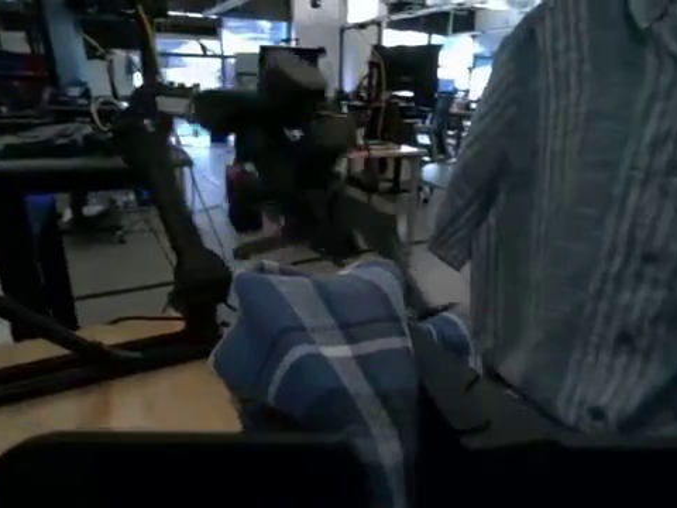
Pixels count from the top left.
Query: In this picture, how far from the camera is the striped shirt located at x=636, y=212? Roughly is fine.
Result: That's 51 cm.
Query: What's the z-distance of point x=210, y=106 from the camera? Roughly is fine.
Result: Point x=210, y=106 sits about 55 cm away.
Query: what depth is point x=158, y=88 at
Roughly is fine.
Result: The depth is 67 cm.
